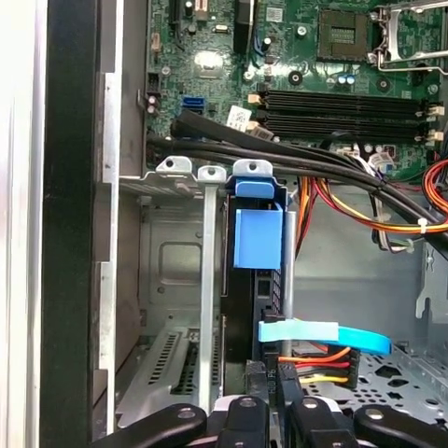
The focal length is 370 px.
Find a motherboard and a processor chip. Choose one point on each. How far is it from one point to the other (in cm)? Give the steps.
Motherboard: pixel (282, 69), depth ~ 30.1 cm
Processor chip: pixel (342, 28), depth ~ 30.4 cm
Difference in the image plane ~ 6.1 cm
Depth difference = 30.4 - 30.1 = 0.3 cm
Total distance = sqrt(difference in the image plane**2 + depth difference**2) = sqrt(6.1**2 + 0.3**2) = 6.1 cm
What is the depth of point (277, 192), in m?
0.18
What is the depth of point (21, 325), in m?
0.31
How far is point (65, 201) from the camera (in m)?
0.14
